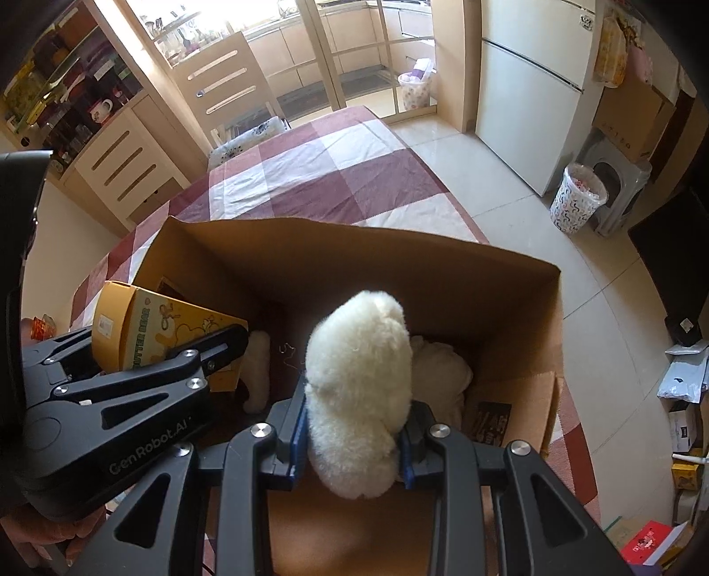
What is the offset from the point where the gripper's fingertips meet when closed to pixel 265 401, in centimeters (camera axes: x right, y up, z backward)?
(-7.2, -4.4, -8.5)

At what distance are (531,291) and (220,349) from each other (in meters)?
0.148

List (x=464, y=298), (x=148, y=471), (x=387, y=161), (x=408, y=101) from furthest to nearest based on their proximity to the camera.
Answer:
(x=408, y=101) > (x=387, y=161) > (x=464, y=298) > (x=148, y=471)

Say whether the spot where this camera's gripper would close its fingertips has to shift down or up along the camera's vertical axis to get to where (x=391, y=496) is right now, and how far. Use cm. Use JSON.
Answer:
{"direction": "down", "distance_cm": 10.9}

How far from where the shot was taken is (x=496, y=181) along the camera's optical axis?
113.7 centimetres

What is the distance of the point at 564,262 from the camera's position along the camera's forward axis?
3.049 ft

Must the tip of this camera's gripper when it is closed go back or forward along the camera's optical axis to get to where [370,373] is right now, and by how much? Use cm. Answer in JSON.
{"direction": "back", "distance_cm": 4.6}

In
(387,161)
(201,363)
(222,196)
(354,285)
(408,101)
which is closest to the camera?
(201,363)

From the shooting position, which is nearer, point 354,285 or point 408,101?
point 354,285

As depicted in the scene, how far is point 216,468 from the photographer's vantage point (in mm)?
63

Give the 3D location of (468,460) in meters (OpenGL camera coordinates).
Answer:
(0.033, -0.043, -0.062)

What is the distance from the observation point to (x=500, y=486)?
0.198 feet

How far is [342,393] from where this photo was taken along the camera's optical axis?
0.084 metres

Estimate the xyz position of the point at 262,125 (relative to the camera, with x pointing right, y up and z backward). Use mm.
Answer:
(-380, 800, -964)

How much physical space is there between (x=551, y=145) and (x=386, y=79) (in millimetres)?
1603

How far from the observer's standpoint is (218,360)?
119mm

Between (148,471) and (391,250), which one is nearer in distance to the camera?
(148,471)

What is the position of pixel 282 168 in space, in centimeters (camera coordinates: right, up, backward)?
(-10.4, 21.5, -37.5)

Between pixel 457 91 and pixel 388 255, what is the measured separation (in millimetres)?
1628

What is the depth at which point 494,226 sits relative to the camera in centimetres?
106.3

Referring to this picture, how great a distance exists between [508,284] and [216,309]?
8.30 inches

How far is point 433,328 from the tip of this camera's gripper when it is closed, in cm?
9.2

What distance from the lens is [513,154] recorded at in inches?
41.33

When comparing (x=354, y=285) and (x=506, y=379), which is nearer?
(x=506, y=379)

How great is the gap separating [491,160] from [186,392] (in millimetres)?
1624

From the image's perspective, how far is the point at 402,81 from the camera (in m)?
1.239

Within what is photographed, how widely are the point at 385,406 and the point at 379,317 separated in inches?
1.13
